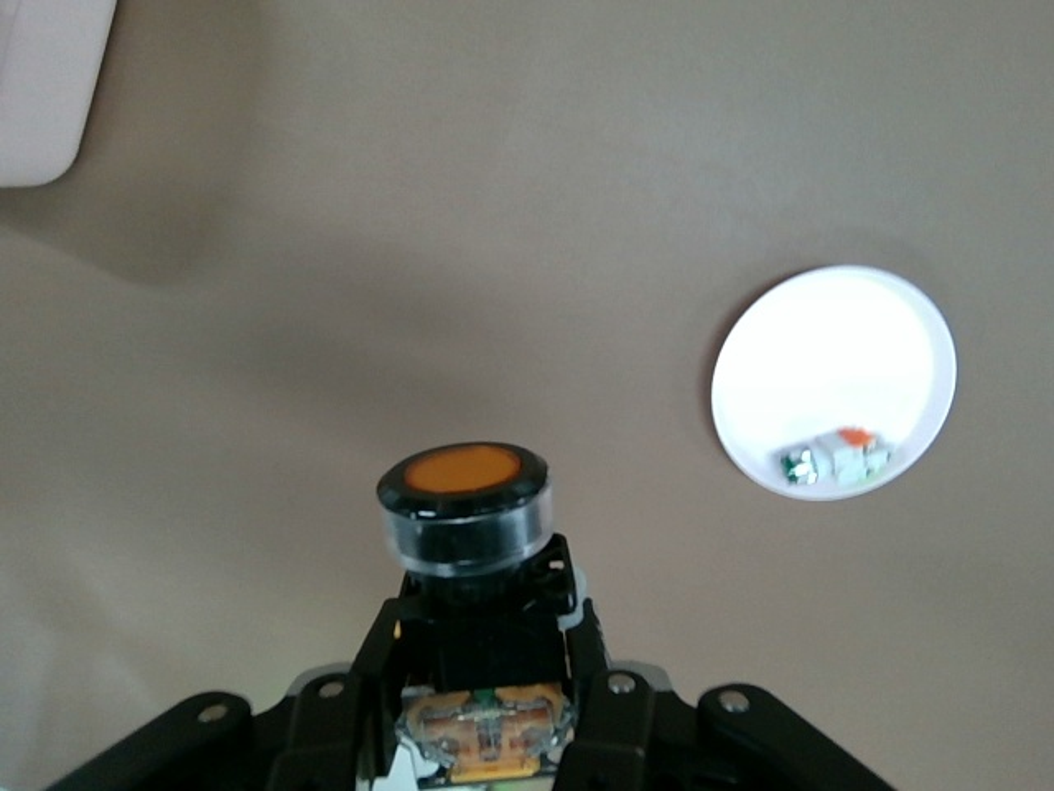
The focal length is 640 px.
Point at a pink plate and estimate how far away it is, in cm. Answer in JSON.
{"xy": [896, 340], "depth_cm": 49.0}
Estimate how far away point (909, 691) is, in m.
0.583
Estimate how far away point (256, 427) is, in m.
0.542
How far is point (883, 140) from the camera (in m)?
0.458
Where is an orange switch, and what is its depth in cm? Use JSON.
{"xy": [463, 495], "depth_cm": 12.2}
